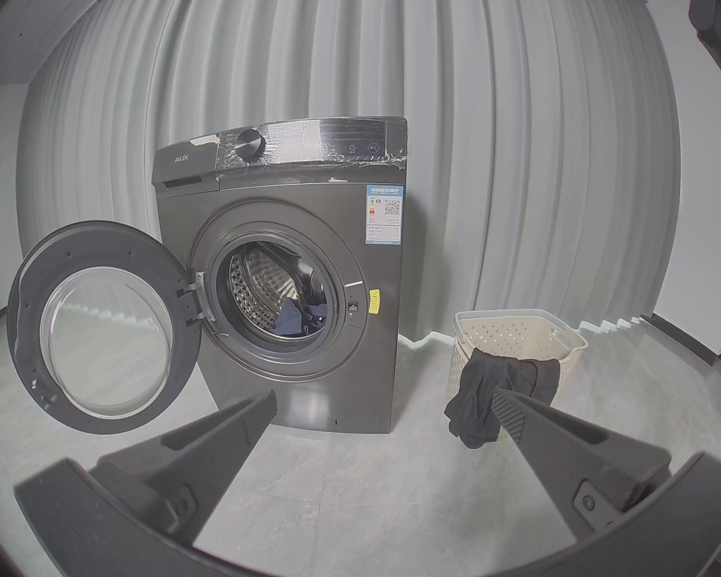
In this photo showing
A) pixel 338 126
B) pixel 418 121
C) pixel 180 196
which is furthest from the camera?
pixel 418 121

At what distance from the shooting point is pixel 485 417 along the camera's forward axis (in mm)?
472

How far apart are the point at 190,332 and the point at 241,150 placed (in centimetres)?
43.2

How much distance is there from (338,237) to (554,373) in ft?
2.080

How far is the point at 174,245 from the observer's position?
1.590 ft

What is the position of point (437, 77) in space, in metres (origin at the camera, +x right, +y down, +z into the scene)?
(0.291, -0.840, 0.676)

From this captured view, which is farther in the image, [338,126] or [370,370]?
[370,370]

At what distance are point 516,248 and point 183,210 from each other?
1.245m

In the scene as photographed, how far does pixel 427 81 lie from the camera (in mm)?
705

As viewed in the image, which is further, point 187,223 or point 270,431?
point 270,431

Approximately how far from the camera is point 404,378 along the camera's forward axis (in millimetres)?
917

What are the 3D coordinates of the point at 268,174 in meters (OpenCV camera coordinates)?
(-0.180, -0.217, 0.401)

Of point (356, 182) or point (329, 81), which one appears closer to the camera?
point (356, 182)

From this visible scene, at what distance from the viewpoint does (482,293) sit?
107.5 centimetres

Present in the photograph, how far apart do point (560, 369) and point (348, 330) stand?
1.868ft

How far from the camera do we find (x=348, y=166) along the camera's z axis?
385mm

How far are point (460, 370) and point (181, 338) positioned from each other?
748mm

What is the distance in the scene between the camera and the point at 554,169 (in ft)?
2.552

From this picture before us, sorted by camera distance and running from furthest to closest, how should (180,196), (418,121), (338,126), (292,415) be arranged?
(418,121) → (292,415) → (180,196) → (338,126)

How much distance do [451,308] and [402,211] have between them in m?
0.825

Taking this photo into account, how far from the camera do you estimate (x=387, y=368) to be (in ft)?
1.815

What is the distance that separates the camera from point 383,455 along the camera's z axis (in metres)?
0.607

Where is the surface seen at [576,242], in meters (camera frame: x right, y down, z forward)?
(1.116, -0.231, 0.886)
